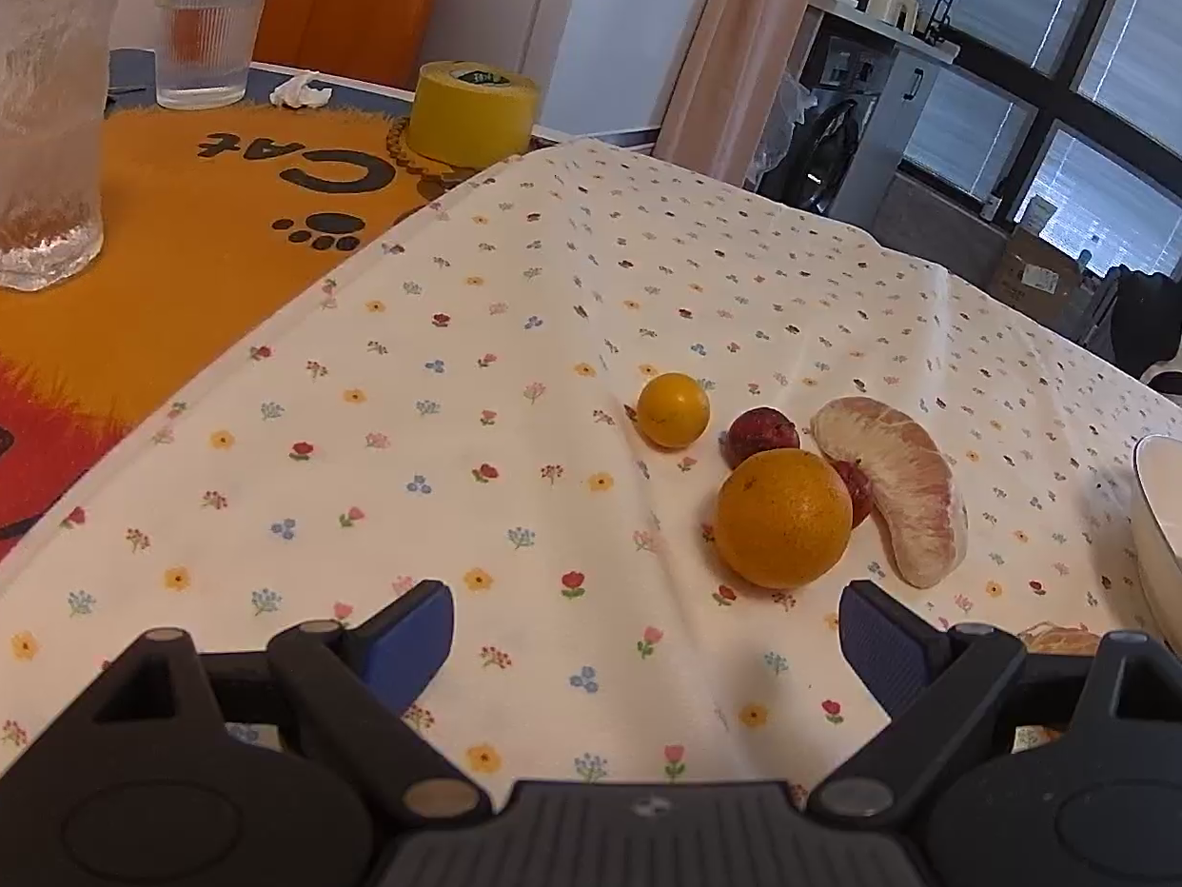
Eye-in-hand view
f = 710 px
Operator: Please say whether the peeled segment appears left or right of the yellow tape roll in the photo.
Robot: right
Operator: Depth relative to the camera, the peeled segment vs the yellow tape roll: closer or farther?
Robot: closer
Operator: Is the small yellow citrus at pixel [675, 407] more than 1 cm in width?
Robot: yes
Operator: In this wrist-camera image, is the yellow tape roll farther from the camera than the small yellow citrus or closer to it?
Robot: farther
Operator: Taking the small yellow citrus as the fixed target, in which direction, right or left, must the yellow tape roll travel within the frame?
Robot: right
